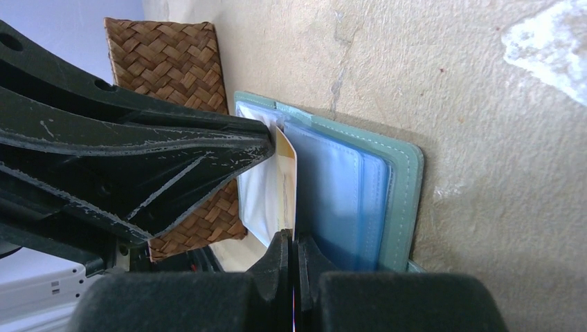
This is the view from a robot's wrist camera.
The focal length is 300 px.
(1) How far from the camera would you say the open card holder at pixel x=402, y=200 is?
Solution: 10.0 centimeters.
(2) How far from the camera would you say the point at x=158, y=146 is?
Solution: 12.7 centimeters.
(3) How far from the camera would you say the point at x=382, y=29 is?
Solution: 9.9 centimeters.
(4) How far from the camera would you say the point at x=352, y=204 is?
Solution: 11.9 centimeters.
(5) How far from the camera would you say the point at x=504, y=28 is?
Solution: 6.9 centimeters.
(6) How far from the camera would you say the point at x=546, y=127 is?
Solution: 6.6 centimeters.
